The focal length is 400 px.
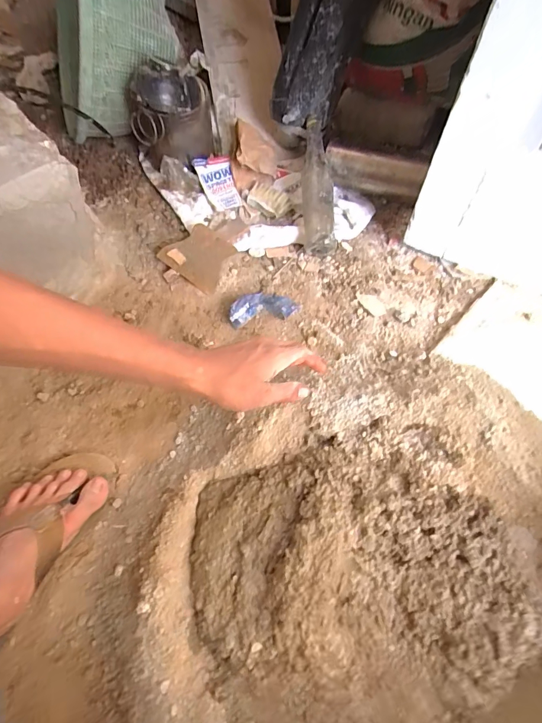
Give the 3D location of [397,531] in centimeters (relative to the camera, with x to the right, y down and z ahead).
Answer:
(15.8, 21.2, 50.6)

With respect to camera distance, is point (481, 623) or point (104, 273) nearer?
point (481, 623)

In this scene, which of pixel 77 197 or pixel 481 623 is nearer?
pixel 481 623

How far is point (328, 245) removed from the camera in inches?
29.08

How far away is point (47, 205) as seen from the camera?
0.551 metres

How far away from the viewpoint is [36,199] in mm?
533

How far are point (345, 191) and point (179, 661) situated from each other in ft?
2.696

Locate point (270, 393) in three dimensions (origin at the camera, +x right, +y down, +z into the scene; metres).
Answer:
(0.000, 0.034, 0.438)

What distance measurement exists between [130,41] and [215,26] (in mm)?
362

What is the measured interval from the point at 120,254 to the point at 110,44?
382 millimetres

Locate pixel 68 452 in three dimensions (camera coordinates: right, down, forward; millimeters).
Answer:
(-308, 139, 616)

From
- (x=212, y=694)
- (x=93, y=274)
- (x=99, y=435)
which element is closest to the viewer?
(x=212, y=694)

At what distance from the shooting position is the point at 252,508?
524mm

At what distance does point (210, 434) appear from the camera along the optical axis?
23.73 inches

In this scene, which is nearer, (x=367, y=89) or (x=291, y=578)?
(x=291, y=578)

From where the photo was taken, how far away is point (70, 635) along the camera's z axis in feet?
1.670

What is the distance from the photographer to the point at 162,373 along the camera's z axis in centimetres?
39.0

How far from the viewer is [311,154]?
0.770m

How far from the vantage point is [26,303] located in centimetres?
31.8

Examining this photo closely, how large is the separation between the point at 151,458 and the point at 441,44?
2.761 feet

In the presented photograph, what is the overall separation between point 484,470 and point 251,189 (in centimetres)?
65.3

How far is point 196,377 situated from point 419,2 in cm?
70.4

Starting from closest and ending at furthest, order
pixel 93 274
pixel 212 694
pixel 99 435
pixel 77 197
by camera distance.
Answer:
pixel 212 694, pixel 77 197, pixel 99 435, pixel 93 274
